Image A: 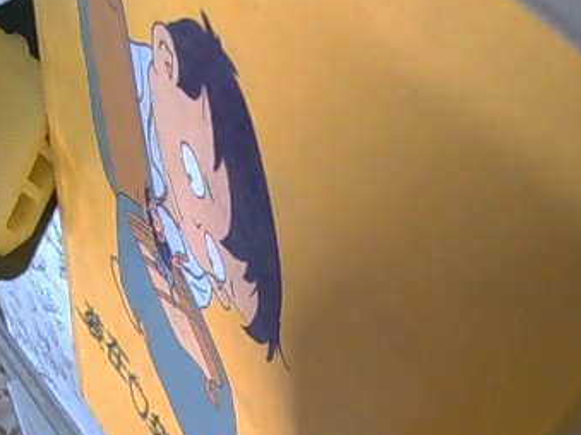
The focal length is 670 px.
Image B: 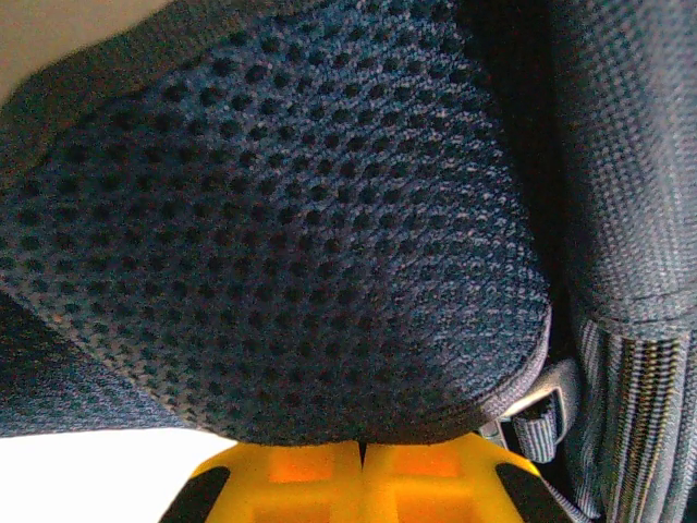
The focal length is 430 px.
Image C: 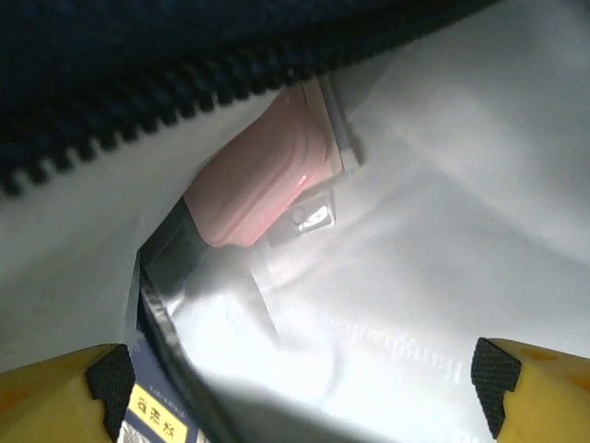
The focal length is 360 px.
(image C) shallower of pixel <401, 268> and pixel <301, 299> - Pixel <401, 268>.
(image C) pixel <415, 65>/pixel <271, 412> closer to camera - Pixel <415, 65>.
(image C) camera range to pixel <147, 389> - 14 in.
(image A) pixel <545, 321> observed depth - 2 in.
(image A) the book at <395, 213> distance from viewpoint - 3 in.
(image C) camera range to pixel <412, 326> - 8 in.
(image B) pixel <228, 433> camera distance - 3 in.
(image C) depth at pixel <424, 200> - 8 in.
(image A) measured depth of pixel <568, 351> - 2 in.
